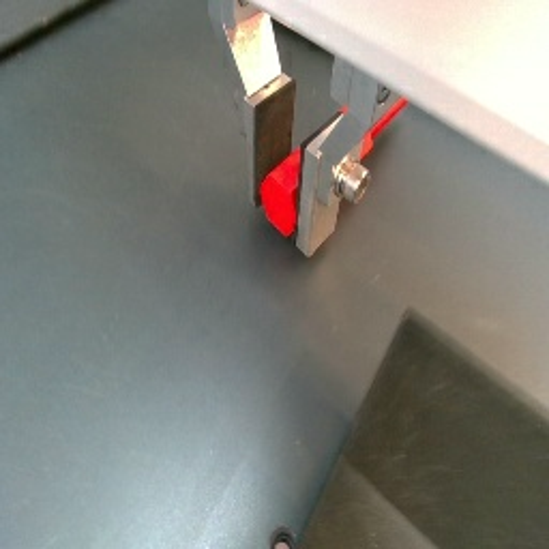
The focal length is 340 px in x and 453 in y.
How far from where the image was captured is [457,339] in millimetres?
133

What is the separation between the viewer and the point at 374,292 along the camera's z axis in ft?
0.468

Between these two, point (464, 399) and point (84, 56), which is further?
point (84, 56)

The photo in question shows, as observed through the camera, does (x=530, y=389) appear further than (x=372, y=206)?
No

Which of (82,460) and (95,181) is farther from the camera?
(95,181)

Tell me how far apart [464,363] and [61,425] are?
0.423 feet

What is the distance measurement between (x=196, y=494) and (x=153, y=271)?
72 millimetres

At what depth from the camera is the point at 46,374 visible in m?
0.124

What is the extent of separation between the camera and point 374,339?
0.133 meters

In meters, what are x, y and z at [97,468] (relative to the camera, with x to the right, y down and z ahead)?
(-0.056, 0.048, 0.110)

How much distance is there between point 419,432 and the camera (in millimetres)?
95

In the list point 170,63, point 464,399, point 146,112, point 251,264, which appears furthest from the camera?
point 170,63

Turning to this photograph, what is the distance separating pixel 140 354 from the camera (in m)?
0.128

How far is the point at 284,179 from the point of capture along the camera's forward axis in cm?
14.9

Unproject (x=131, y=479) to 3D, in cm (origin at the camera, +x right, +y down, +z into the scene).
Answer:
(-4.4, 5.0, 10.9)

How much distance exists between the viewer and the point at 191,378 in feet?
0.408

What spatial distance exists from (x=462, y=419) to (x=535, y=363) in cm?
6.5

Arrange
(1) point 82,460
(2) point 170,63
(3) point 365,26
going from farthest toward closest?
(2) point 170,63 > (1) point 82,460 > (3) point 365,26

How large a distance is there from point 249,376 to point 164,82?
15.9 cm

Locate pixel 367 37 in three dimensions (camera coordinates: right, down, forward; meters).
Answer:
(0.020, -0.037, 0.068)

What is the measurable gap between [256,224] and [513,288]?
4.55 inches

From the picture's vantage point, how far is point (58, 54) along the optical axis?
0.225 meters

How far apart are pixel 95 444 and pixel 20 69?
204 millimetres
